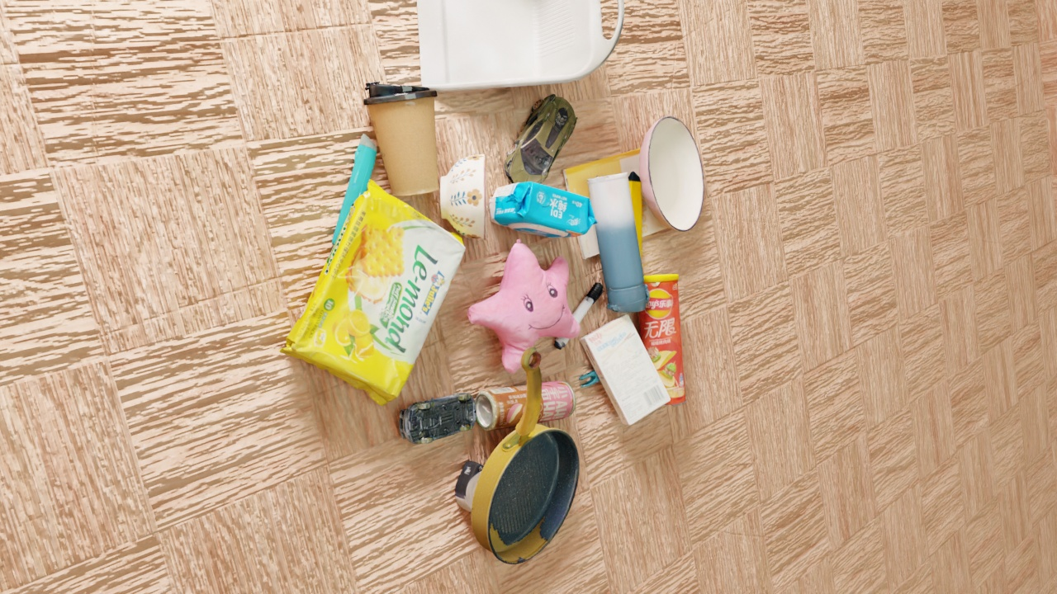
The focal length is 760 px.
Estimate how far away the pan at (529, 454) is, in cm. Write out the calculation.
Opposite edges: (539, 354), (473, 531)
Actual size across the line of sight ≈ 25.5 cm
Apparent size = √((539 - 473)² + (531 - 354)²) = 189 px
Depth = focal length · actual size / apparent size = 760 · 25.5 / 189 = 102.5 cm
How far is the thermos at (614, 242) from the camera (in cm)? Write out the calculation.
Opposite edges: (608, 174), (630, 312)
Actual size across the line of sight ≈ 21.8 cm
Apparent size = √((630 - 608)² + (312 - 174)²) = 140 px
Depth = focal length · actual size / apparent size = 760 · 21.8 / 140 = 118.3 cm
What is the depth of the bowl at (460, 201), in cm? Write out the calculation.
Opposite edges: (469, 156), (470, 237)
Actual size across the line of sight ≈ 10.9 cm
Apparent size = √((470 - 469)² + (237 - 156)²) = 81 px
Depth = focal length · actual size / apparent size = 760 · 10.9 / 81 = 102.3 cm
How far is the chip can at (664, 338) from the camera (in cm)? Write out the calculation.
Opposite edges: (661, 274), (670, 404)
Actual size across the line of sight ≈ 21.5 cm
Apparent size = √((670 - 661)² + (404 - 274)²) = 130 px
Depth = focal length · actual size / apparent size = 760 · 21.5 / 130 = 125.7 cm
